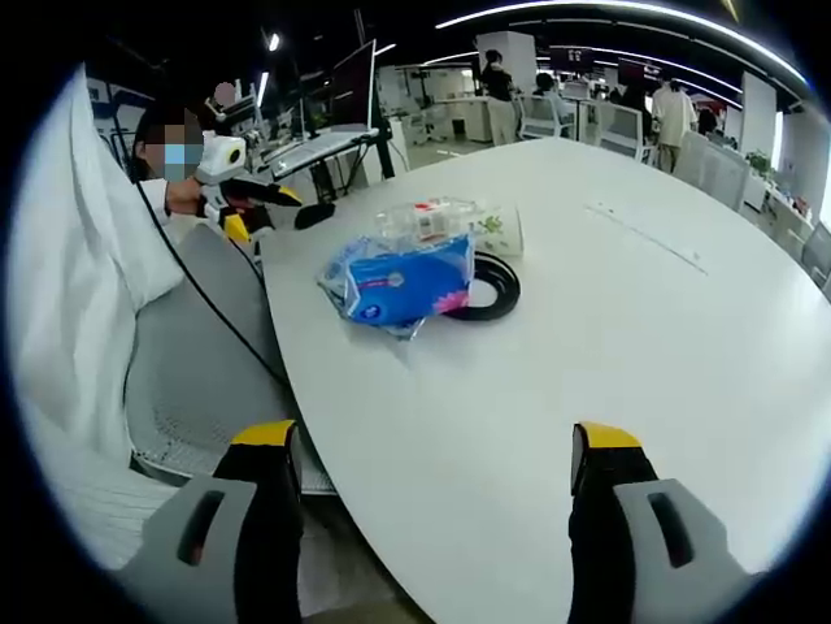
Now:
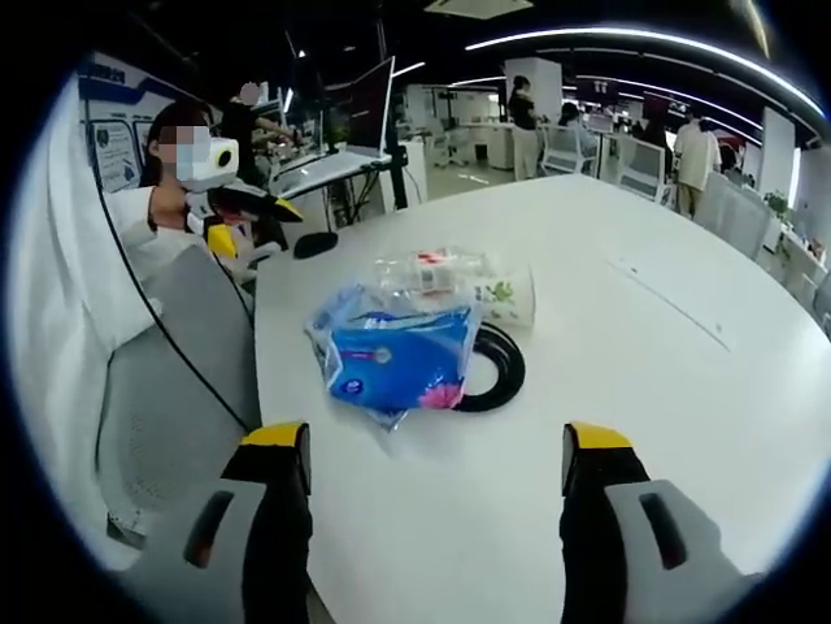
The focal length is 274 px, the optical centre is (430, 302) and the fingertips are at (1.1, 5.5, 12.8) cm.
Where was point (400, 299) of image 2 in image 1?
[403, 242]
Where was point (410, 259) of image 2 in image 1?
[409, 209]
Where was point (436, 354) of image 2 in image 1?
[443, 269]
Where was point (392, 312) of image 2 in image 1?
[398, 251]
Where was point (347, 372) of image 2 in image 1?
[365, 300]
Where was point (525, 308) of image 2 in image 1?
[513, 240]
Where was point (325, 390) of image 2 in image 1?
[344, 323]
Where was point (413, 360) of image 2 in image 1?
[423, 279]
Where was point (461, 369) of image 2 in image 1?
[466, 275]
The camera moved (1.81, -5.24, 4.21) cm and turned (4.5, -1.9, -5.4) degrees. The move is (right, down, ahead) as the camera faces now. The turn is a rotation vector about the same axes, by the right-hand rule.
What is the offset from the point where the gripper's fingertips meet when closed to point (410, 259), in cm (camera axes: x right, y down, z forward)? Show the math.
Same point in image 1: (409, 209)
Lens distortion: too large to triangulate
Estimated depth ≈ 36.5 cm
Right of the camera = (x − centre x) × depth / focal length = (410 − 430) × 36.5 / 274 = -2.7 cm
Down from the camera = (y − centre y) × depth / focal length = (259 − 302) × 36.5 / 274 = -5.7 cm
Offset = (right, down, depth) − fingertips = (-2.7, -5.7, 36.5) − (1.1, 5.5, 12.8) = (-3.8, -11.2, 23.7) cm
Between the fingers? no
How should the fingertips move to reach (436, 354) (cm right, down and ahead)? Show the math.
Same point in image 1: (443, 269)
Lens distortion: small
With the camera's turn undone = (443, 269) rotated by (-4.5, 1.9, 5.4) degrees = (454, 292)
Shift in y = 292 − 354 = -62 px
Pixels from centre = 292 − 302 = -10 px
Depth = (focal length × move down − pixels from centre × move ahead) / shift = (274 × (-5.24) − (-10) × 4.21) / (-62) = (-1435.76 − (-42.1)) / (-62) = -1393.66 / (-62) = 22.5 cm
Right of the camera = (x − centre x) × depth / focal length = (436 − 430) × 22.5 / 274 = 0.5 cm
Down from the camera = (y − centre y) × depth / focal length = (354 − 302) × 22.5 / 274 = 4.3 cm
Offset = (right, down, depth) − fingertips = (0.5, 4.3, 22.5) − (1.1, 5.5, 12.8) = (-0.6, -1.2, 9.7) cm
Between the fingers? no
